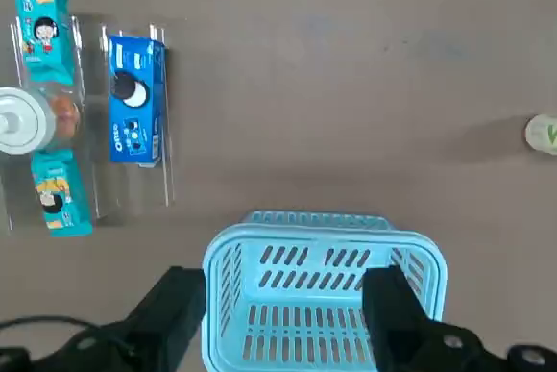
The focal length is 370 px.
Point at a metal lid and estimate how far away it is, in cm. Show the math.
Location: (22, 121)
Endpoints: (28, 89), (28, 153)
Apparent span = 153 - 89 = 64 px
Real span ~ 7.5 cm
Distance = focal length * real span / apparent span = 370 * 7.5 / 64 = 43.4 cm
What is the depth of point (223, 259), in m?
0.494
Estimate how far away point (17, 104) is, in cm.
43.0
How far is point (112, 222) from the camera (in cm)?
63.8
